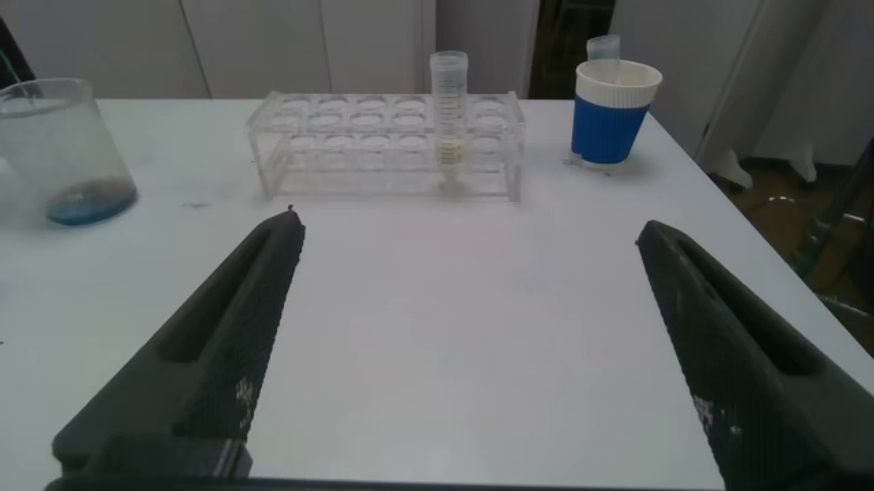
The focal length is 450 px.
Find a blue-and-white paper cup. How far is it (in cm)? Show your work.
Position in the image: (602, 122)
Edges: (613, 165), (620, 60)
Span in pixels = √((620 - 613)² + (165 - 60)²) = 105 px
True span ≈ 10.3 cm
Depth = focal length · true span / span in pixels = 450 · 10.3 / 105 = 44.1 cm
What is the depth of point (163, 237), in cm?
37.7
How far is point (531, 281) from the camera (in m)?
0.331
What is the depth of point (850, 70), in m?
1.560
